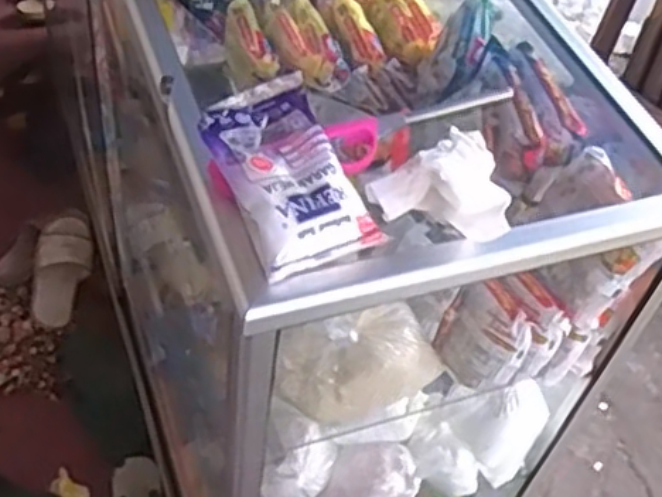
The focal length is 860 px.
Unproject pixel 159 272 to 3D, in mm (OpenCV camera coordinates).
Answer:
(-296, 41, 1471)

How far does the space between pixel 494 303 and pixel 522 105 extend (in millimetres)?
183

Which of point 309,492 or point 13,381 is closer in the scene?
point 309,492

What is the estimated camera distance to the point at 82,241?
5.338 feet

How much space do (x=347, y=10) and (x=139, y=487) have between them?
0.86m

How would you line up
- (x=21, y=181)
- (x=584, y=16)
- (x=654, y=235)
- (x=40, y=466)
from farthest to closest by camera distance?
(x=584, y=16) → (x=21, y=181) → (x=40, y=466) → (x=654, y=235)

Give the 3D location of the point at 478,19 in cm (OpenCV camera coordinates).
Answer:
(14.4, -22.3, 83.8)

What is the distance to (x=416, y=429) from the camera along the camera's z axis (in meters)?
0.90

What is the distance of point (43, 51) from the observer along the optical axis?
1.91 meters

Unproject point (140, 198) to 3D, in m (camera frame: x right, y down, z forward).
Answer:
(-0.321, -0.084, 1.441)

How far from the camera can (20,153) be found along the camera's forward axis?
5.964ft

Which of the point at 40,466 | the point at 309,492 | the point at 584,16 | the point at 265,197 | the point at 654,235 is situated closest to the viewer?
the point at 265,197

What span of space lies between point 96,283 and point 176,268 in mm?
243

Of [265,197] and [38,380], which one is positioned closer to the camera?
[265,197]

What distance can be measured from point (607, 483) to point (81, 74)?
1.24 meters

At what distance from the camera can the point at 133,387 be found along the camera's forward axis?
4.847 feet

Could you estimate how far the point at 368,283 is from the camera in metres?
0.57

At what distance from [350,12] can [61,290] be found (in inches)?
35.10

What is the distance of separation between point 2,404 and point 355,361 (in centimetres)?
98.4

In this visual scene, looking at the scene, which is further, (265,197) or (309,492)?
(309,492)

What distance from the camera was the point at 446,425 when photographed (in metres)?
0.88

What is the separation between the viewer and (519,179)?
2.472 ft

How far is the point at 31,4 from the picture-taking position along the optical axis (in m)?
1.97
